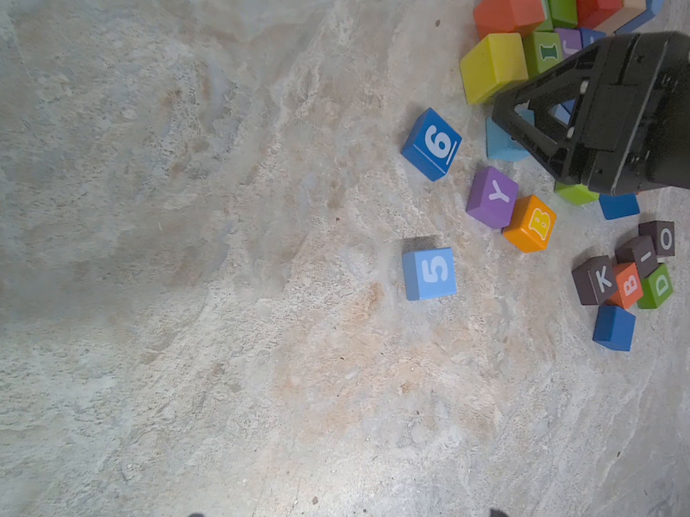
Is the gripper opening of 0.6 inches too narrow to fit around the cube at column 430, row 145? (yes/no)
Yes.
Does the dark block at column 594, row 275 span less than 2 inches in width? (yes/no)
Yes.
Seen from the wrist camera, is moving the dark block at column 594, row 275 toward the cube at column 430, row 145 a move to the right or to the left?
Left.
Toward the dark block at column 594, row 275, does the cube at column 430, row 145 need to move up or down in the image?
Down.
